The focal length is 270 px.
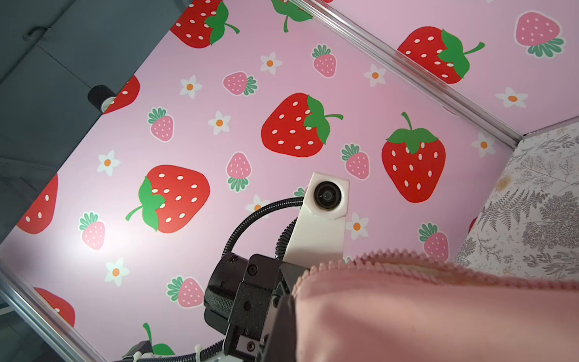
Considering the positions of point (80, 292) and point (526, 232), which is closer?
point (526, 232)

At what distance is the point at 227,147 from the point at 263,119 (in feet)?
0.401

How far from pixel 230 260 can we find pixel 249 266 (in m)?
0.068

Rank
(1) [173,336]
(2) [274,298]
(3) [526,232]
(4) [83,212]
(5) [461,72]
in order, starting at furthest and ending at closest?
(4) [83,212] > (1) [173,336] > (5) [461,72] > (3) [526,232] > (2) [274,298]

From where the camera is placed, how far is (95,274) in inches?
27.39

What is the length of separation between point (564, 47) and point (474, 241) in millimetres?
375

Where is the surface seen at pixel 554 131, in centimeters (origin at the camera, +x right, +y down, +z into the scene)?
(55.4, -9.6, 53.1)

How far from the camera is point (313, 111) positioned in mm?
719

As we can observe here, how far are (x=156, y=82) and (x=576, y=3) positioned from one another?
0.900m

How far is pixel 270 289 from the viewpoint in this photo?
18.6 centimetres

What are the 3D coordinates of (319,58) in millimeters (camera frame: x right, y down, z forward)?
(86, -328, 734)

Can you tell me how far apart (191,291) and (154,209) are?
21.6 cm

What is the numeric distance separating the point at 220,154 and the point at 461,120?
65.9cm

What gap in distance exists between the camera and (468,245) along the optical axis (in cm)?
57.9

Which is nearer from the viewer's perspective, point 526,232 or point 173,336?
point 526,232

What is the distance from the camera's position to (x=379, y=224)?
2.232ft

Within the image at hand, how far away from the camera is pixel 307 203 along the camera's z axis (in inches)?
7.83

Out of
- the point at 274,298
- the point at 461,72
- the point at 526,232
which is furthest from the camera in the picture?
the point at 461,72

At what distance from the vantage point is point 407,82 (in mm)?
717

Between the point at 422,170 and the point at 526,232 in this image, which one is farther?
the point at 422,170

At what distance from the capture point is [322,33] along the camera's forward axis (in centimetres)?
74.2

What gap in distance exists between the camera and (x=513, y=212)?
51.2 centimetres

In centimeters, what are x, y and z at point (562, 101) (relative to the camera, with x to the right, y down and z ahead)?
(55.8, -15.2, 51.4)
